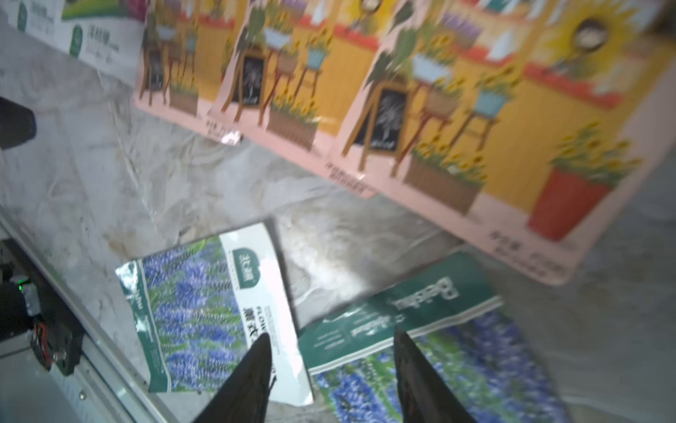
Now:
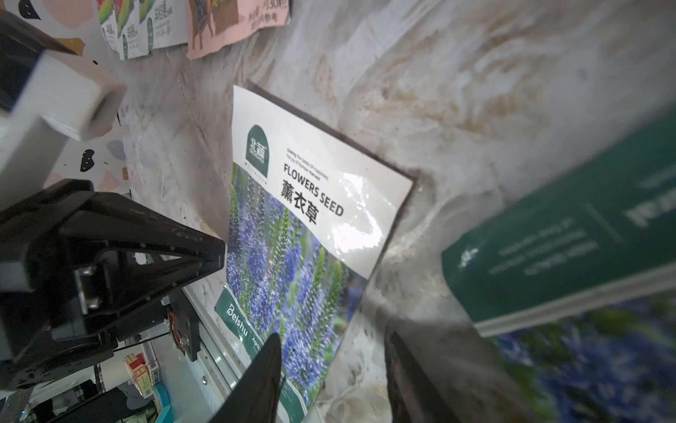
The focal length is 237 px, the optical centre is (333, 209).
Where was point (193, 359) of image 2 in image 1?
[68, 372]
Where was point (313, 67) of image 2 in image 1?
[251, 182]
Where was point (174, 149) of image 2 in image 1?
[85, 159]
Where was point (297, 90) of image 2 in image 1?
[237, 188]
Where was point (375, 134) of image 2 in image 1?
[284, 240]
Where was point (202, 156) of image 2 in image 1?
[128, 186]
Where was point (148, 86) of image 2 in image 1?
[55, 78]
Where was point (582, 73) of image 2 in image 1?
[365, 255]
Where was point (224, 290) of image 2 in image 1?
[132, 308]
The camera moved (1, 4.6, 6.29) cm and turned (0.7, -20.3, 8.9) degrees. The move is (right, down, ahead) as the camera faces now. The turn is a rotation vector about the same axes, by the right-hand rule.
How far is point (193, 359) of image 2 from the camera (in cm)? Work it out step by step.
Match in image 1: (68, 372)
Lens distortion: small, but non-square pixels can throw off triangulation
Estimated depth ≈ 29.7 cm
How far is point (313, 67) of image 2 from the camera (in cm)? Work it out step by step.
Match in image 1: (251, 182)
Lens distortion: small, but non-square pixels can throw off triangulation
Estimated depth ≈ 10.1 cm
